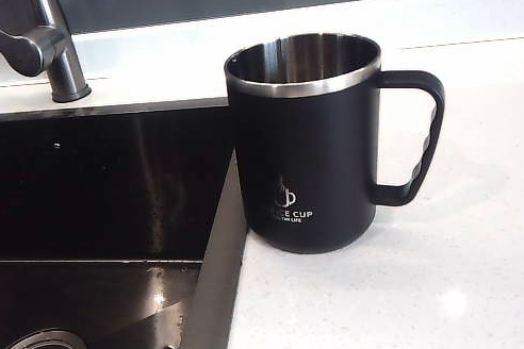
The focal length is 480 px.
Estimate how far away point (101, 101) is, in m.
0.57
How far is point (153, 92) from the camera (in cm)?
56.3
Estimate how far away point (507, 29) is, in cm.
52.9
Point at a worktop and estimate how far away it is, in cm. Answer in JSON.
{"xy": [409, 330], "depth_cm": 23.7}
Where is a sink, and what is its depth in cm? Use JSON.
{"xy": [59, 244], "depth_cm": 58.2}
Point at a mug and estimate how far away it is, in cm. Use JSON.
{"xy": [308, 143], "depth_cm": 25.3}
